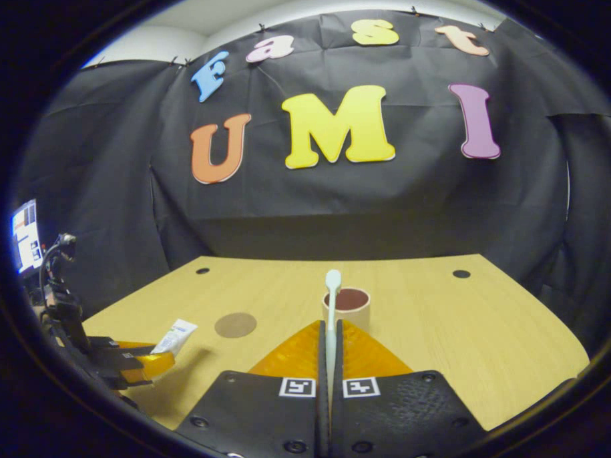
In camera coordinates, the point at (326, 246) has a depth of 68 cm.
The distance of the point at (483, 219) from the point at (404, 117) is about 43 cm.
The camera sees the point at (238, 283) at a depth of 58 cm.
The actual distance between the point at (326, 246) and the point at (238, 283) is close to 30 cm.
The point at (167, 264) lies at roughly 90 cm from the camera.
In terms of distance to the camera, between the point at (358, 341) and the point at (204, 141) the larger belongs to the point at (204, 141).
